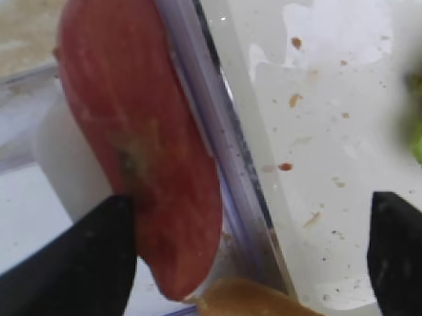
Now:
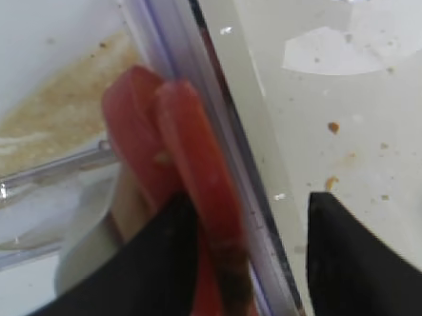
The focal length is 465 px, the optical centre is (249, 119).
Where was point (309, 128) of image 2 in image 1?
[273, 43]
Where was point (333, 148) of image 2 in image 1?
[297, 64]
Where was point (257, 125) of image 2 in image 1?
[224, 38]
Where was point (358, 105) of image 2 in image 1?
[319, 20]
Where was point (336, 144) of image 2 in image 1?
[300, 61]
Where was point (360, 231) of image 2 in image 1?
on the gripper
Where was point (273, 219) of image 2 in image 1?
[241, 135]
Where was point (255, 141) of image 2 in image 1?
[223, 54]
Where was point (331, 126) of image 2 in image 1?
[294, 41]
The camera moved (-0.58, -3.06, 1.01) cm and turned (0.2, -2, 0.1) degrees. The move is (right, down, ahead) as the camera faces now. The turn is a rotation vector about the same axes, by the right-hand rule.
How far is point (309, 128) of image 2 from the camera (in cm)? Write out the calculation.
Match in image 1: (273, 43)
Lens distortion: small
With the camera's turn undone = (273, 43) rotated by (-0.2, 2, -0.1) degrees = (289, 44)
Disparity in y = 44 - 128 = -84 px
Pixels from centre = 44 - 119 = -75 px
Depth = (focal length * move down - pixels from centre * move ahead) / disparity = (465 * (-3.06) - (-75) * 1.01) / (-84) = (-1422.9 - (-75.75)) / (-84) = -1347.15 / (-84) = 16.0 cm
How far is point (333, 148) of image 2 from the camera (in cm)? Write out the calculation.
Match in image 1: (297, 64)
Lens distortion: small
With the camera's turn undone = (297, 64) rotated by (-0.2, 2, -0.1) degrees = (313, 65)
Disparity in y = 65 - 148 = -83 px
Pixels from centre = 65 - 119 = -54 px
Depth = (focal length * move down - pixels from centre * move ahead) / disparity = (465 * (-3.06) - (-54) * 1.01) / (-83) = (-1422.9 - (-54.54)) / (-83) = -1368.36 / (-83) = 16.5 cm
